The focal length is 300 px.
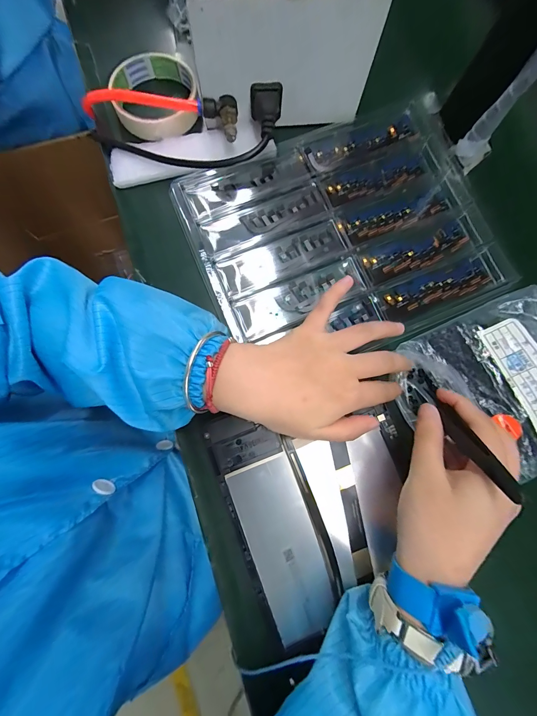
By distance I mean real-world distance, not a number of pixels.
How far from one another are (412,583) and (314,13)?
396mm

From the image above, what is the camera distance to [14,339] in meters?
0.215

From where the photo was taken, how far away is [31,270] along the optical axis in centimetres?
23.2

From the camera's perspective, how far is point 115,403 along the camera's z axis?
0.209m

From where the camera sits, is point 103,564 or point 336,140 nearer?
point 103,564

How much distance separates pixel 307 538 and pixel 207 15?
0.399 m

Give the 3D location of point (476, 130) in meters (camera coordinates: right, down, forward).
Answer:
(0.195, -0.214, 0.286)

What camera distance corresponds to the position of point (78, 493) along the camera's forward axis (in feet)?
0.814

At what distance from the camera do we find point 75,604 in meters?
0.213

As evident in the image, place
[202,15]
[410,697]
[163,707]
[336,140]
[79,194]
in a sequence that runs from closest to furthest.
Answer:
[410,697]
[202,15]
[336,140]
[79,194]
[163,707]

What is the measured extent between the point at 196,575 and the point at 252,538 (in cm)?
17.6

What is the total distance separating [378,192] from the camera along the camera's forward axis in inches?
12.04

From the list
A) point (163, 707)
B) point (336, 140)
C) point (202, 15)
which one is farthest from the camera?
point (163, 707)

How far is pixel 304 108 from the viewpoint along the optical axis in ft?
0.998

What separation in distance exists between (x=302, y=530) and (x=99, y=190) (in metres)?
0.667

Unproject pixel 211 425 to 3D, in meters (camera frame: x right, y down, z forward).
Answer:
(-0.046, 0.055, 0.248)

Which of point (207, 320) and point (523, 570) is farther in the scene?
point (523, 570)

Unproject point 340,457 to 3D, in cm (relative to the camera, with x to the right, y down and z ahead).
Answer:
(5.8, 8.0, 24.5)

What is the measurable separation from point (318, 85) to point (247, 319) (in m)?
0.230

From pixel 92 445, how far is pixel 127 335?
144mm

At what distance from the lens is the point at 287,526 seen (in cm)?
23.7

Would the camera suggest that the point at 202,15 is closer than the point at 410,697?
No

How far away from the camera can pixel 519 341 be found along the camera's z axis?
26.6 cm
